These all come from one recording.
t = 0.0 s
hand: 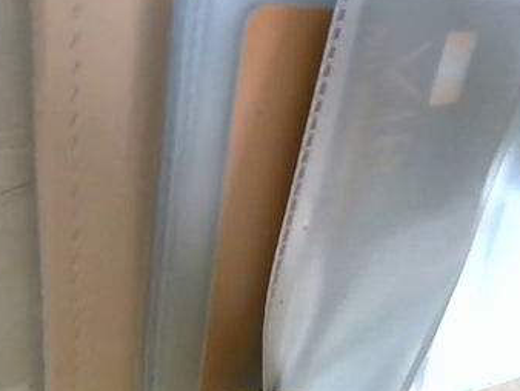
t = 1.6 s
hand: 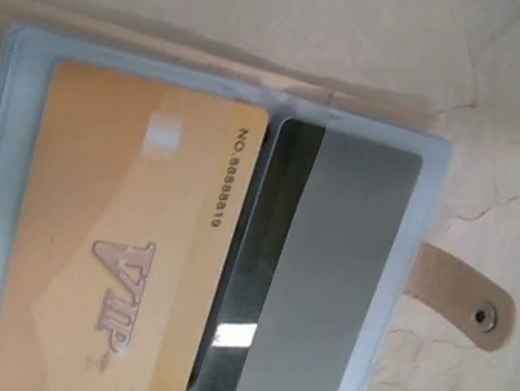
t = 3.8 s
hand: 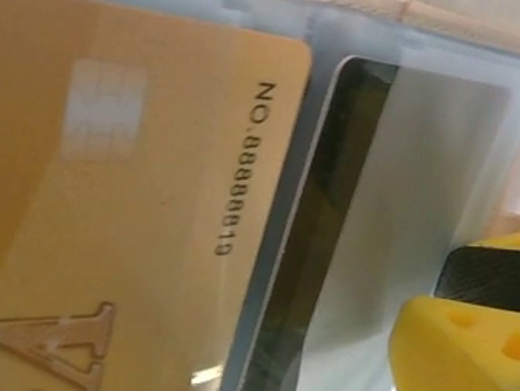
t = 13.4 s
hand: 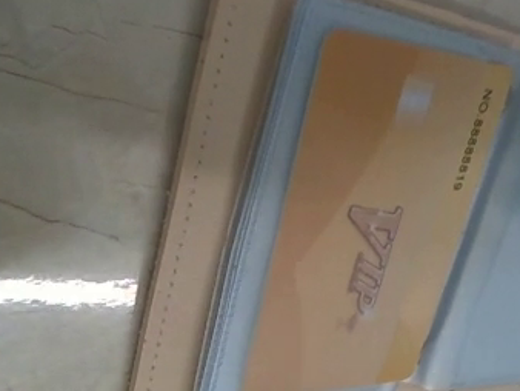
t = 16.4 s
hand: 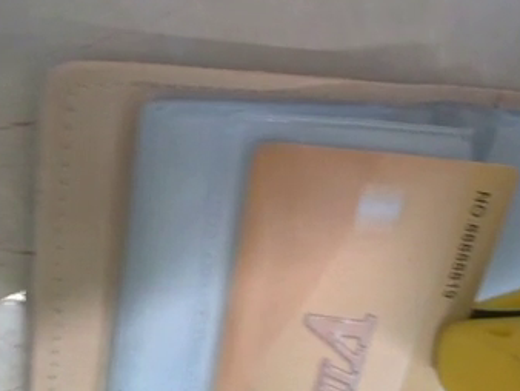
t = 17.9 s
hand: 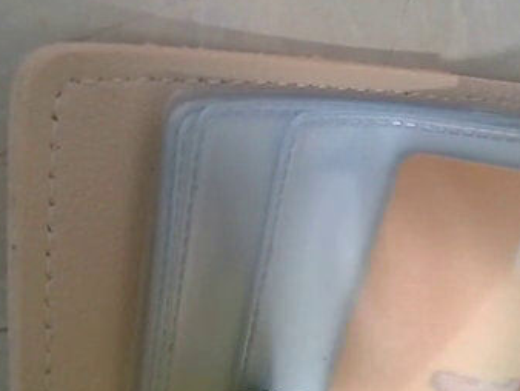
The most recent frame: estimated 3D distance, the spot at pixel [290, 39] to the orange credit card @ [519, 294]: 5.5 centimeters
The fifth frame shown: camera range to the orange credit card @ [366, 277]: 12.5 centimeters
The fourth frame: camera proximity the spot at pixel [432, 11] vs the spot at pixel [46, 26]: the spot at pixel [46, 26]
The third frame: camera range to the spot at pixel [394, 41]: 9.5 centimeters
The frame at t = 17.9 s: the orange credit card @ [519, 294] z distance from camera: 9.4 centimeters
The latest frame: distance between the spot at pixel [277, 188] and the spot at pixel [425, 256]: 2.7 centimeters
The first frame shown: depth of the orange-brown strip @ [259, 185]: 8.0 centimeters
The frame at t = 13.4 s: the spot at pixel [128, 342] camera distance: 13.0 centimeters
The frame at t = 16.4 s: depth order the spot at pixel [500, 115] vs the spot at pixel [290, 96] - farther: the spot at pixel [500, 115]
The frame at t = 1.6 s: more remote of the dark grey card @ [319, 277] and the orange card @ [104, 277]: the dark grey card
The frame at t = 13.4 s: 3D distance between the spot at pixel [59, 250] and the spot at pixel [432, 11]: 9.5 centimeters
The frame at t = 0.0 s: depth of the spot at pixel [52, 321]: 7.9 centimeters
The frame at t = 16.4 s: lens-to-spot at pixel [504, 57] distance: 14.0 centimeters
